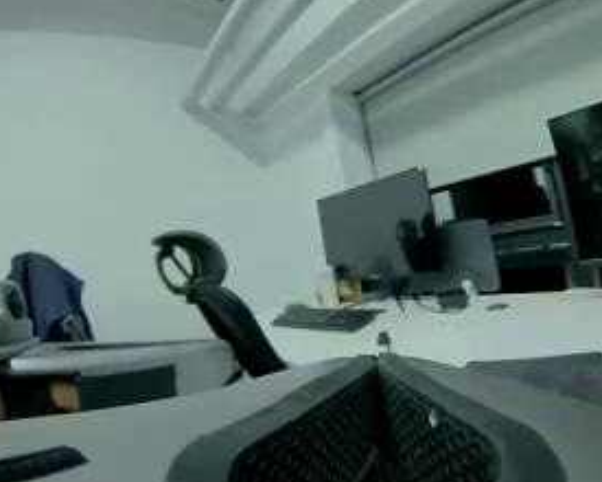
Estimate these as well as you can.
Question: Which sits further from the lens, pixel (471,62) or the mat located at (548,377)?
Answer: pixel (471,62)

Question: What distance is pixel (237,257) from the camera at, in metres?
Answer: 2.08

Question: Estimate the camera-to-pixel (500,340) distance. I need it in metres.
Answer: 0.62

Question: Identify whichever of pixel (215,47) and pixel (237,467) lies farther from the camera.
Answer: pixel (215,47)

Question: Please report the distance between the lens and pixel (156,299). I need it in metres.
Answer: 1.84

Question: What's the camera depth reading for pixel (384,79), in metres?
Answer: 1.44

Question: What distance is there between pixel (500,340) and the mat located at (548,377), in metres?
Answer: 0.21

